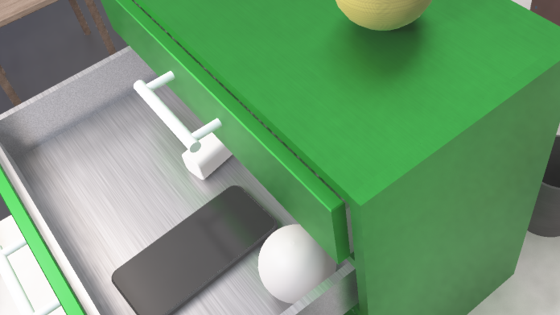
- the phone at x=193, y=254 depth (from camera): 58.1 cm.
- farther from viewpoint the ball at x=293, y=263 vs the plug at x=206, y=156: The plug.
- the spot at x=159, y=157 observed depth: 67.5 cm.
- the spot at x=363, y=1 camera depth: 45.4 cm.
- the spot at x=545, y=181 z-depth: 79.5 cm.
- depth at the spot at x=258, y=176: 51.7 cm.
